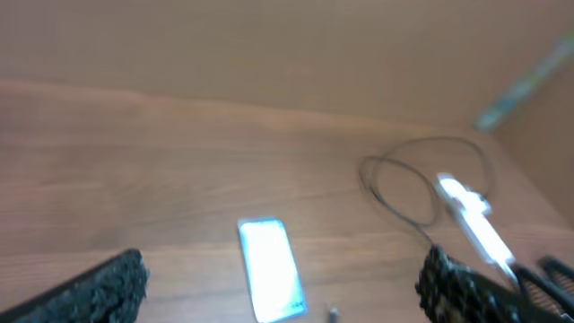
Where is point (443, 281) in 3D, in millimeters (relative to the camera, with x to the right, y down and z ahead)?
(46, 35, 85)

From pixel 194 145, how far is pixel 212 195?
11.9 centimetres

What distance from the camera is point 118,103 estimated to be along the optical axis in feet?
1.90

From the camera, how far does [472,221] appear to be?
2.160 ft

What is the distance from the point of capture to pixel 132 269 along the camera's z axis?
88mm

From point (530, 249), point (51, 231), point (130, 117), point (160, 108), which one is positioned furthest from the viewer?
point (530, 249)

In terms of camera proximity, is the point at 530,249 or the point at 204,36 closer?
the point at 204,36

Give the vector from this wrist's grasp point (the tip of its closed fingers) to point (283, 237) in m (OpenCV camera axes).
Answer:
(-0.006, 0.097, 0.413)

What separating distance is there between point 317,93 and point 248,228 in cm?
41.5

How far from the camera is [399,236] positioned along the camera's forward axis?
0.59m

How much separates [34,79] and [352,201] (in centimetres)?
66.9

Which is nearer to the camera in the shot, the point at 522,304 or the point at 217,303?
the point at 522,304

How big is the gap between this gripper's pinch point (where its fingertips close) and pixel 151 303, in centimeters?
37.4

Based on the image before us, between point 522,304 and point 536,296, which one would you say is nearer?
point 522,304

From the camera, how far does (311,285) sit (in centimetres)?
47.1

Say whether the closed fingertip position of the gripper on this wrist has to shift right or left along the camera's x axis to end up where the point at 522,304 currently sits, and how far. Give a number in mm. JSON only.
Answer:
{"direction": "right", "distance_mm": 51}

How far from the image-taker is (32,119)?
0.50 meters

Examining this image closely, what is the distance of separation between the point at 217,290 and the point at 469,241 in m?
0.56

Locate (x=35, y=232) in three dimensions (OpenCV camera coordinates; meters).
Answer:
(-0.344, 0.096, 0.393)

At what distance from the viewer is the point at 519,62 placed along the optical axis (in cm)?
84.1

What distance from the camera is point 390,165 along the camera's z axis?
2.406 ft

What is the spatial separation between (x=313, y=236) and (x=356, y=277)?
10.1 cm

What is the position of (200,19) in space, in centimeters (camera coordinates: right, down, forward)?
(-16.4, -27.0, 54.6)

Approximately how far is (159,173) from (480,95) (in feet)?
3.15

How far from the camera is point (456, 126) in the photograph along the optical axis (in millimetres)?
981

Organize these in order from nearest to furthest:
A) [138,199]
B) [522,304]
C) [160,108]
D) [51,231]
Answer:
[522,304]
[51,231]
[138,199]
[160,108]

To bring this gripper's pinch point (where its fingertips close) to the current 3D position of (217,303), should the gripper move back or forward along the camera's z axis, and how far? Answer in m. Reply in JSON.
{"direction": "forward", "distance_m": 0.314}
